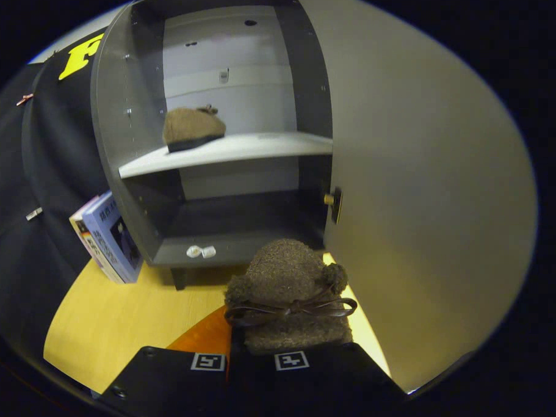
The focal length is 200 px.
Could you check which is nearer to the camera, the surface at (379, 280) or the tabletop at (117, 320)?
surface at (379, 280)
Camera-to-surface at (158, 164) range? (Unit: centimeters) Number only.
24.9
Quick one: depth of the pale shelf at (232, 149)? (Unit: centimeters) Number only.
26.8
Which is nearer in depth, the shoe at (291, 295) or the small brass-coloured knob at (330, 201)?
shoe
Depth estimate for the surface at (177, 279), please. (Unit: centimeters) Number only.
37.2
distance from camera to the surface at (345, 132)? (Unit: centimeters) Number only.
23.7
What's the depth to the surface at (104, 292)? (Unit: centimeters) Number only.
33.3
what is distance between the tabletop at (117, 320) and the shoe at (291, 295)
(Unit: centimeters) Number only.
45.4
